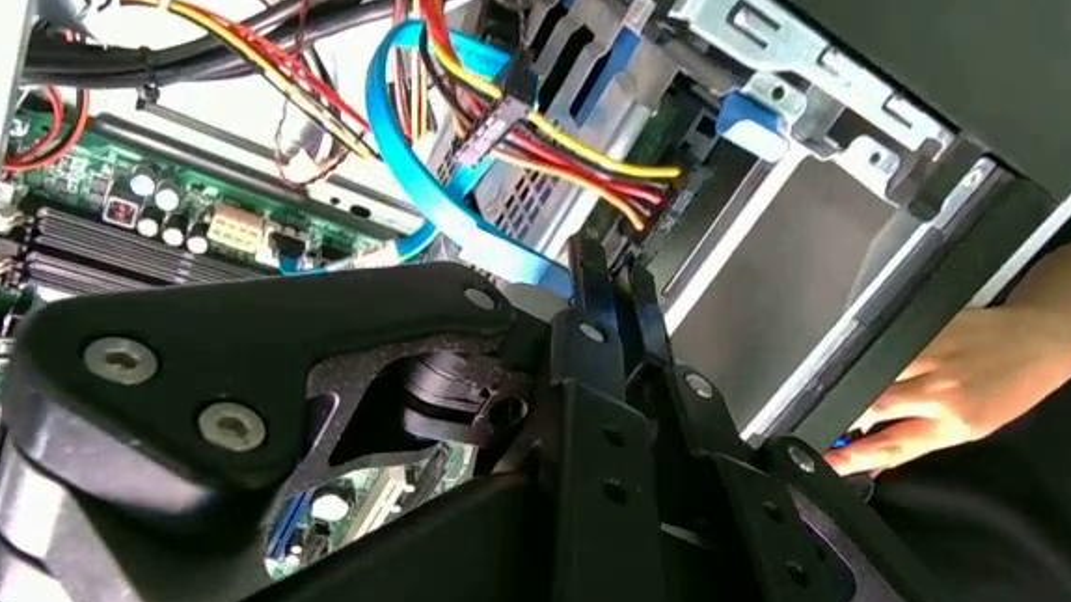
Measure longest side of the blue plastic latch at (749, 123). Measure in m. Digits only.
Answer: 0.018
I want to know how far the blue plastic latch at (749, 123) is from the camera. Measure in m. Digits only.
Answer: 0.165
